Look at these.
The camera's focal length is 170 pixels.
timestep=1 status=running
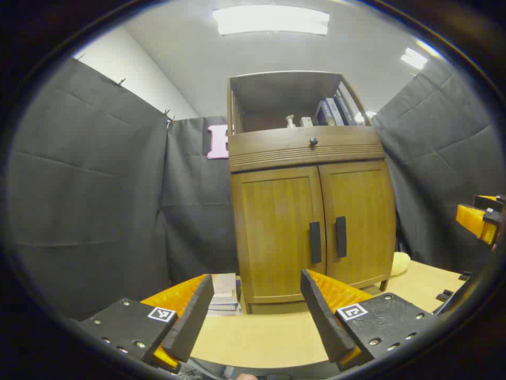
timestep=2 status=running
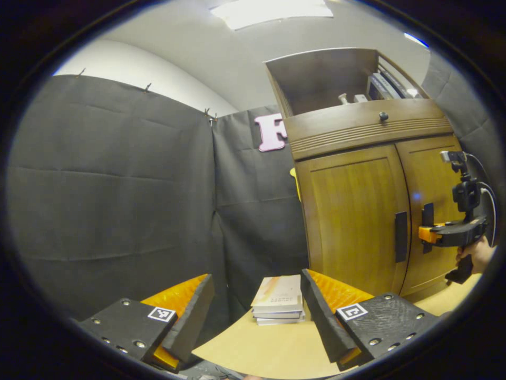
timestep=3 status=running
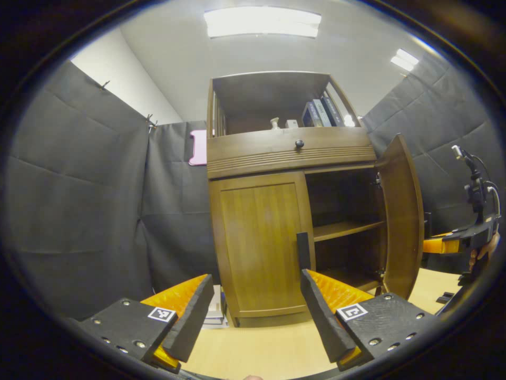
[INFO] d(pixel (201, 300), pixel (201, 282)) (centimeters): 2.1
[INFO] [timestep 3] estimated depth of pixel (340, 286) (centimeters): 8.9
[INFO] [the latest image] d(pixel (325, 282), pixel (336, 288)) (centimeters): 1.3
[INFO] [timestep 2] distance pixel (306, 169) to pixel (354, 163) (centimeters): 12.7
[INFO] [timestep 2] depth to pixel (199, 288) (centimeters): 10.2
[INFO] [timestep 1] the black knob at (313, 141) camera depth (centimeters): 50.1
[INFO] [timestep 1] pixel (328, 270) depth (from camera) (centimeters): 43.1
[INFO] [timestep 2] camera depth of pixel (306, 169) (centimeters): 41.4
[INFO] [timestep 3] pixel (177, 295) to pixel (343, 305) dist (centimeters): 10.8
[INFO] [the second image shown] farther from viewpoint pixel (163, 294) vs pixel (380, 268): pixel (380, 268)
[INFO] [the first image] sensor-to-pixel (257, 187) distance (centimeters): 52.1
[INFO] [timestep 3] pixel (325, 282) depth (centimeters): 10.1
